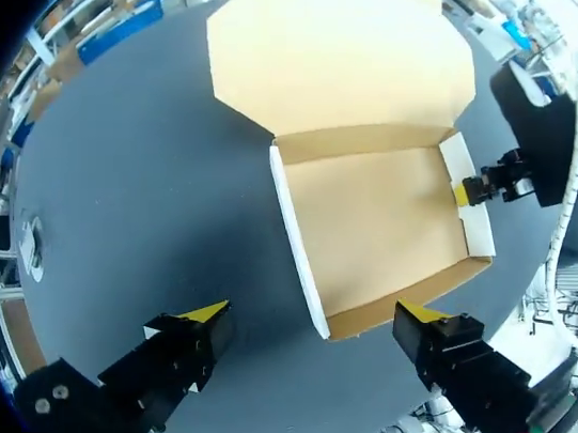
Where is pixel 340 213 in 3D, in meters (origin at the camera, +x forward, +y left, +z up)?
(0.194, -0.045, 0.003)

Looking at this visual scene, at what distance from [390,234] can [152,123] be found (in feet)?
0.897

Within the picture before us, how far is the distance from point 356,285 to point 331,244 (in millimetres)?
43

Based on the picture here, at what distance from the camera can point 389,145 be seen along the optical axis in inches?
7.95

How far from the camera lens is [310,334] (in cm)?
17.6

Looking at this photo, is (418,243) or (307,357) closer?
(307,357)

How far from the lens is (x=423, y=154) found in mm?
214

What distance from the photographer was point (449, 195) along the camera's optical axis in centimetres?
20.8

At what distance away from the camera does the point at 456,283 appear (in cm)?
15.9

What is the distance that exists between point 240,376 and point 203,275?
100mm

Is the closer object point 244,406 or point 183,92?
point 244,406

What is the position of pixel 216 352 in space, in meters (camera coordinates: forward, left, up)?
(0.090, 0.037, -0.064)

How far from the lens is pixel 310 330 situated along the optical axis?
0.578 feet

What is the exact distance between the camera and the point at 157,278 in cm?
17.5

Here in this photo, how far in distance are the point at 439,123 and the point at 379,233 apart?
13.7cm

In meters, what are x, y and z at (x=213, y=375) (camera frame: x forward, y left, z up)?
(0.162, 0.075, -0.145)

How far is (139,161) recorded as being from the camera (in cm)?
19.1

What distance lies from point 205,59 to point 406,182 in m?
0.278

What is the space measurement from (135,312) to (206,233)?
11.3cm

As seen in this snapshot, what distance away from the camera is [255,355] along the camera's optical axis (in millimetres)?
169

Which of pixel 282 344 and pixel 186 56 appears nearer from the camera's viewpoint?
pixel 282 344
